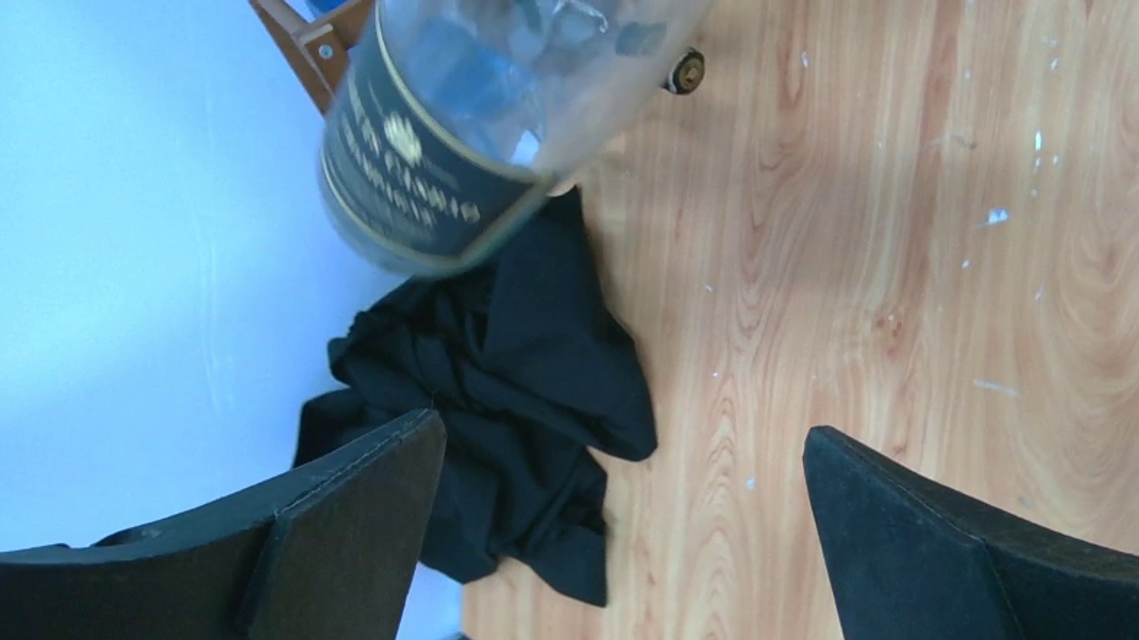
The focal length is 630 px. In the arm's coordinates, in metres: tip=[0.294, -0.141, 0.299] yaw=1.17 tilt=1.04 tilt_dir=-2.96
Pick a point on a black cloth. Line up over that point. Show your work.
Black cloth: pixel (493, 346)
Where the gripper would land: (969, 369)
Gap right in the picture ~ -0.330 m
Gap up in the picture ~ -0.003 m
Picture right, in the arm's axes = (cos(yaw), sin(yaw)) = (cos(1.17), sin(1.17)) = (0.390, 0.921)
Picture up, in the arm's axes = (-sin(yaw), cos(yaw)) = (-0.921, 0.390)
Move = gap right * picture right + gap up * picture up = -0.330 * (0.390, 0.921) + (-0.003) * (-0.921, 0.390) = (-0.126, -0.305) m
Goal = tip + move = (0.294, -0.141) + (-0.126, -0.305) = (0.168, -0.446) m
Distance to move = sqrt((-0.126)**2 + (-0.305)**2) = 0.330 m
Lined up already (within 0.02 m)? 0.330 >= 0.02, so no
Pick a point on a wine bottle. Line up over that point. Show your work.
Wine bottle: pixel (493, 87)
Where the gripper would land: (969, 369)
Gap right in the picture ~ -0.057 m
Gap up in the picture ~ 0.093 m
Picture right, in the arm's axes = (cos(yaw), sin(yaw)) = (cos(1.17), sin(1.17)) = (0.390, 0.921)
Picture up, in the arm's axes = (-sin(yaw), cos(yaw)) = (-0.921, 0.390)
Move = gap right * picture right + gap up * picture up = -0.057 * (0.390, 0.921) + 0.093 * (-0.921, 0.390) = (-0.108, -0.016) m
Goal = tip + move = (0.294, -0.141) + (-0.108, -0.016) = (0.186, -0.157) m
Distance to move = sqrt((-0.108)**2 + (-0.016)**2) = 0.109 m
Lined up already (within 0.02 m)? 0.109 >= 0.02, so no
